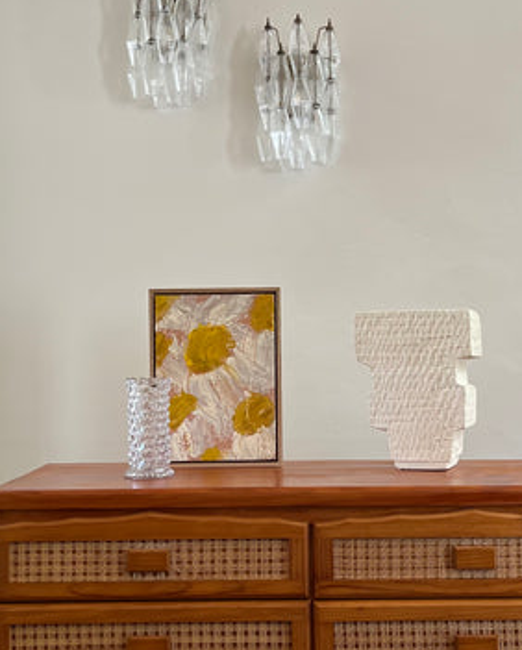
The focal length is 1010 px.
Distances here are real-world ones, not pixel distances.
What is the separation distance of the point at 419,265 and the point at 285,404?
22.4 inches

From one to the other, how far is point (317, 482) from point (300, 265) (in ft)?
3.38

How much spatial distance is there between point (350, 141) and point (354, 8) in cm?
40

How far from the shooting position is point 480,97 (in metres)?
2.98

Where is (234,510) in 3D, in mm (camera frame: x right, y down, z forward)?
(-54, 372, 2011)

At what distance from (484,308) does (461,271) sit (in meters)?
0.13

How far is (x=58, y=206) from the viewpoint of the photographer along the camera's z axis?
304cm

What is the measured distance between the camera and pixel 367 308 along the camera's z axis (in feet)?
9.73

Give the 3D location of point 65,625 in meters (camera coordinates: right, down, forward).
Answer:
(-0.39, 0.60, 2.00)

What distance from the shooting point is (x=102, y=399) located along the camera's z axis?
9.87 ft

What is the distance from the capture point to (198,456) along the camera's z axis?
2465 mm

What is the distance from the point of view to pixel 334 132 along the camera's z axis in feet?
9.76

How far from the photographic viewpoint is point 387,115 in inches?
118

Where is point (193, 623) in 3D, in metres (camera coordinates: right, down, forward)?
(-0.13, 0.59, 1.99)

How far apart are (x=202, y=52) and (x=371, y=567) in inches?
65.8

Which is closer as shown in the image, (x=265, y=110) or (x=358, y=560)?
(x=358, y=560)

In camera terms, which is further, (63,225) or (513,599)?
(63,225)

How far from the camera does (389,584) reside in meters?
1.98

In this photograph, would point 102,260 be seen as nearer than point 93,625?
No

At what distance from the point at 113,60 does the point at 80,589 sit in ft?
5.53

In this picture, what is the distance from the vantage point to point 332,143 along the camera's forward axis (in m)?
2.98
